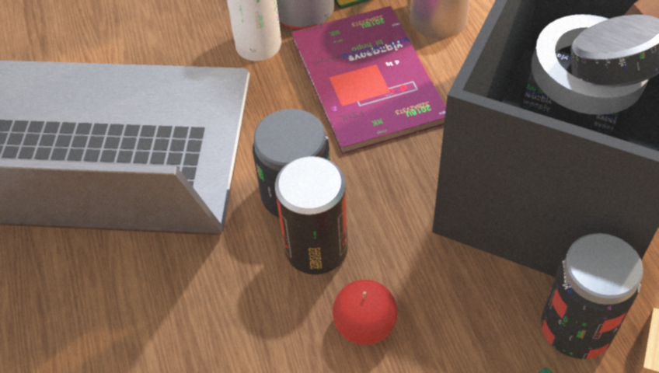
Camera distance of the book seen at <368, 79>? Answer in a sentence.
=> In this image, the depth of the book seen at <368, 79> is roughly 101.8 cm.
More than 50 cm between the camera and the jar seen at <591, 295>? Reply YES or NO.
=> YES
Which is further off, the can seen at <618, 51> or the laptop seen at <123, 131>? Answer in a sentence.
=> Looking at the can seen at <618, 51> and the laptop seen at <123, 131>, the one further back is the laptop.
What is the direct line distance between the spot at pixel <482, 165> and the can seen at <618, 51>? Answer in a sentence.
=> Between the spot at pixel <482, 165> and the can seen at <618, 51>, the distance is 15.5 cm.
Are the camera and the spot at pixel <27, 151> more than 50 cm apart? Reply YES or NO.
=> YES
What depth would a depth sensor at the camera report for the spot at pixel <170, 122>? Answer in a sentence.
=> The spot at pixel <170, 122> is at a depth of 99.4 cm.
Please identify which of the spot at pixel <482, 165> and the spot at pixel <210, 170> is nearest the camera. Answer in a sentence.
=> Of the spot at pixel <482, 165> and the spot at pixel <210, 170>, nearest the camera position is the spot at pixel <482, 165>.
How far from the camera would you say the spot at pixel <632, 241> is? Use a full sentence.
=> The distance between the camera and the spot at pixel <632, 241> comes out to 77.3 cm.
